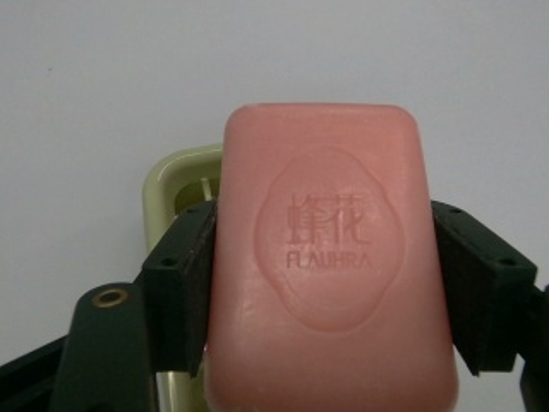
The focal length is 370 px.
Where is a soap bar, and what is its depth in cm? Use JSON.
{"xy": [331, 339], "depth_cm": 7.3}
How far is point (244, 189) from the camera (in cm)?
8.6
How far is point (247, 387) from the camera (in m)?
0.071
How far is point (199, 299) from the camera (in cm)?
7.7
